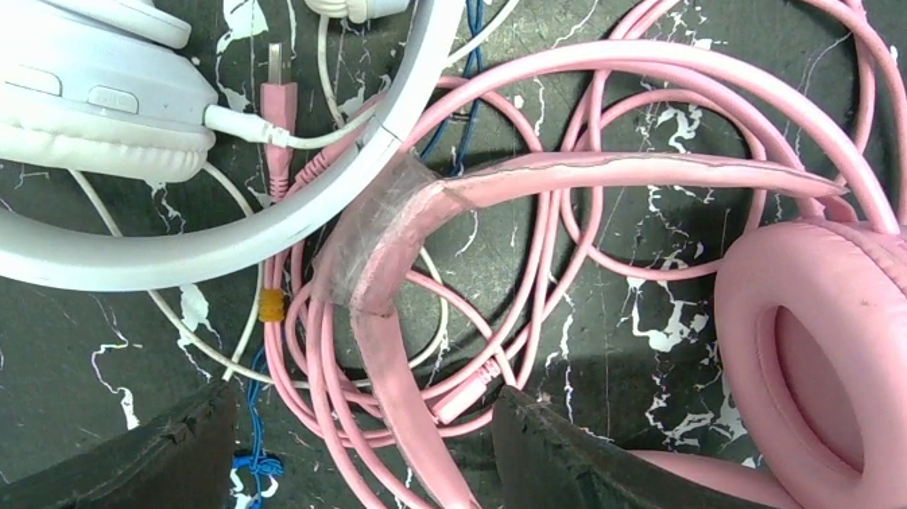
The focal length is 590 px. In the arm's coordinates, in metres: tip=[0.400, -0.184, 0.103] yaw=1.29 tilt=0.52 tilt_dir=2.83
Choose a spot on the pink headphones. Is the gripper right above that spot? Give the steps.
Pink headphones: pixel (836, 282)
Going straight down, the gripper lands at: (361, 350)
Gap right in the picture ~ 0.125 m
Gap up in the picture ~ 0.028 m
Picture right, in the arm's axes = (cos(yaw), sin(yaw)) = (cos(1.29), sin(1.29)) = (0.277, 0.961)
Picture up, in the arm's axes = (-sin(yaw), cos(yaw)) = (-0.961, 0.277)
Move = gap right * picture right + gap up * picture up = 0.125 * (0.277, 0.961) + 0.028 * (-0.961, 0.277) = (0.008, 0.128) m
Goal = tip + move = (0.400, -0.184) + (0.008, 0.128) = (0.408, -0.056) m
Length of the move = sqrt(0.008**2 + 0.128**2) = 0.128 m
Lined up (within 0.02 m)? 0.128 >= 0.02, so no
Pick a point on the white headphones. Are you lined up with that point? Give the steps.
White headphones: pixel (65, 90)
Going straight down, the gripper lands at: (361, 350)
Gap right in the picture ~ -0.068 m
Gap up in the picture ~ 0.073 m
Picture right, in the arm's axes = (cos(yaw), sin(yaw)) = (cos(1.29), sin(1.29)) = (0.277, 0.961)
Picture up, in the arm's axes = (-sin(yaw), cos(yaw)) = (-0.961, 0.277)
Move = gap right * picture right + gap up * picture up = -0.068 * (0.277, 0.961) + 0.073 * (-0.961, 0.277) = (-0.089, -0.045) m
Goal = tip + move = (0.400, -0.184) + (-0.089, -0.045) = (0.311, -0.229) m
Length of the move = sqrt((-0.089)**2 + (-0.045)**2) = 0.100 m
Lined up (within 0.02 m)? 0.100 >= 0.02, so no
